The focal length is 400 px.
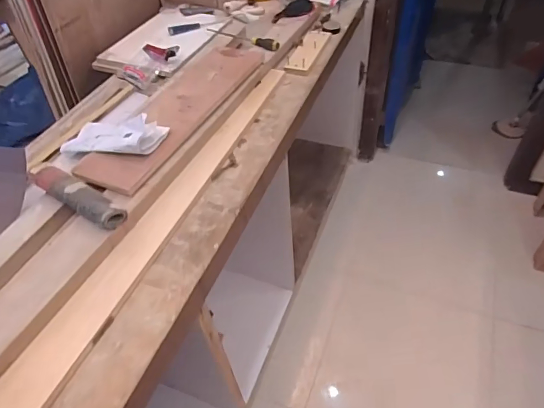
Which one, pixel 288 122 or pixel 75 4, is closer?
pixel 288 122

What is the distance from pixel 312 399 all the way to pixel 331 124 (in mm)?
1369

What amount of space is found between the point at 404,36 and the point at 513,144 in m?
0.971

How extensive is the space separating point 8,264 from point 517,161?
2.196 meters

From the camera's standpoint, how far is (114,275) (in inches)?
30.35

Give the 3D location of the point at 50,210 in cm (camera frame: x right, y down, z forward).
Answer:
(-46.4, 1.3, 85.4)

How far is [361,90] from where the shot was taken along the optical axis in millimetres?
1984

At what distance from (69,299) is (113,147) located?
0.349 m

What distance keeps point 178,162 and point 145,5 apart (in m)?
1.059

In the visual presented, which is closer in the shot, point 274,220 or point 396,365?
point 274,220

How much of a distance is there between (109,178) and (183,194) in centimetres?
17.0

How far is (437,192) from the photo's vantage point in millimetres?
2235

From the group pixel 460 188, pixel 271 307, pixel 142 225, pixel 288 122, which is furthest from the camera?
pixel 460 188

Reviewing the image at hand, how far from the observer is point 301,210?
76.61 inches

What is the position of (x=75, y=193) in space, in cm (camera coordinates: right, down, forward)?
(-39.8, -2.1, 82.6)

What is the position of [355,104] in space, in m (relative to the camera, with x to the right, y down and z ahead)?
(0.433, -0.514, 2.044)

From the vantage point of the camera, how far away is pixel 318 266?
6.151 feet

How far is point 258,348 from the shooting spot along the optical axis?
1434 mm

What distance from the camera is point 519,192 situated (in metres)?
2.058

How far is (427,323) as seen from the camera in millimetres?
1661

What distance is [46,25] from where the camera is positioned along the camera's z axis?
1.268 m

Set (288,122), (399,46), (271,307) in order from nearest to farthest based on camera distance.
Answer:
(288,122) < (271,307) < (399,46)

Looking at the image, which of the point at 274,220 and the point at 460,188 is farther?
the point at 460,188
